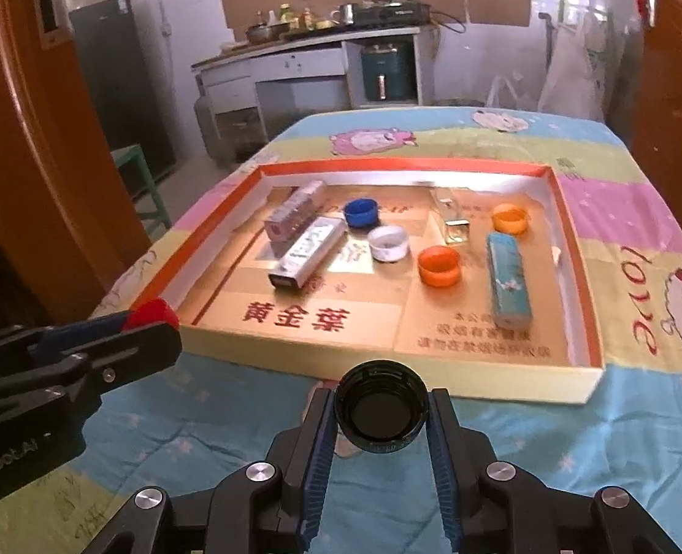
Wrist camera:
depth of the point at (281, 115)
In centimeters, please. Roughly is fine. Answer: 196
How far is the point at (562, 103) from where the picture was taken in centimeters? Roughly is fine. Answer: 113
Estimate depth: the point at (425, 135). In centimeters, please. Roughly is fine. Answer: 48
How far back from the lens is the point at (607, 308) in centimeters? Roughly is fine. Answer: 20
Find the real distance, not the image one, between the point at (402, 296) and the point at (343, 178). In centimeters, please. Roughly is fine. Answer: 18
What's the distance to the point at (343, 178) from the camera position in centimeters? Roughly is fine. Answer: 38
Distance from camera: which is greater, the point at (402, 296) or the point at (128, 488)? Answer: point at (402, 296)
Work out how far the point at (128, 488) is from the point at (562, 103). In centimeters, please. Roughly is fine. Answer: 155
